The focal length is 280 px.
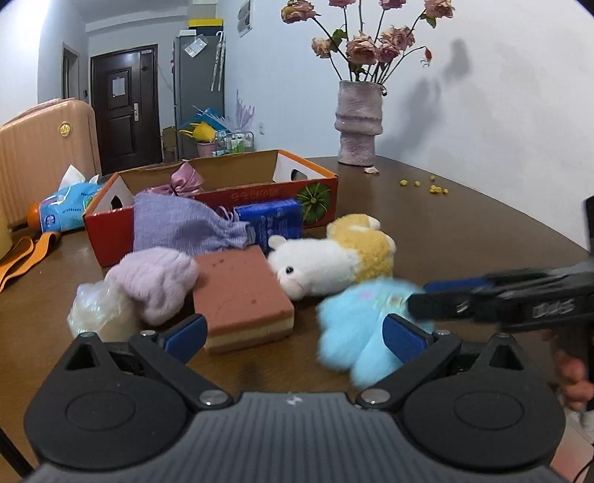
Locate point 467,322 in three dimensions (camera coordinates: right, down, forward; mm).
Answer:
(160, 70, 216)

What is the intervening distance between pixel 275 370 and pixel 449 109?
78.2 cm

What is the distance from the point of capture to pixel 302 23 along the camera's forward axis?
1.11m

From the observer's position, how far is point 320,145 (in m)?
1.28

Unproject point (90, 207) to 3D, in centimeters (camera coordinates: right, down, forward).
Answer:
(-24.5, -4.8, 26.1)

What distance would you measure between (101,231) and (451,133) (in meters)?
0.82

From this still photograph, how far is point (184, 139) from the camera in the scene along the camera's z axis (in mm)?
2713

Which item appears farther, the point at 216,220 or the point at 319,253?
the point at 216,220

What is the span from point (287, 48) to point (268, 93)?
39.4 centimetres

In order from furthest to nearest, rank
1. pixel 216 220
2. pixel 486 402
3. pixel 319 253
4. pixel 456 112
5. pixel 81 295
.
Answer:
pixel 456 112 → pixel 216 220 → pixel 319 253 → pixel 81 295 → pixel 486 402

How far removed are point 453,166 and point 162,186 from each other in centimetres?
72.5

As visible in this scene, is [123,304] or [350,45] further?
[350,45]

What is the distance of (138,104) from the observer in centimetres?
350.3

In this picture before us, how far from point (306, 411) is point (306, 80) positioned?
1506mm

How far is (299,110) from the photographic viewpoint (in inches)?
54.48

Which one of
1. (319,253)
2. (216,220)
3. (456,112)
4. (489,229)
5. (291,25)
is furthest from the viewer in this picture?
(291,25)

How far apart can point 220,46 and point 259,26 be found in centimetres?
110.6

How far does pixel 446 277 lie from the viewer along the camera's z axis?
0.918 feet

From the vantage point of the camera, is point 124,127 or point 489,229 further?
point 124,127

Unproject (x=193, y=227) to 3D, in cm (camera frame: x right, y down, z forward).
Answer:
(-9.8, -1.9, 25.5)

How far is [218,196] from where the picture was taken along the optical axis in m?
0.30

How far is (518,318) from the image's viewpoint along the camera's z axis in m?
0.12

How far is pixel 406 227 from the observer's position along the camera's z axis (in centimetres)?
38.9
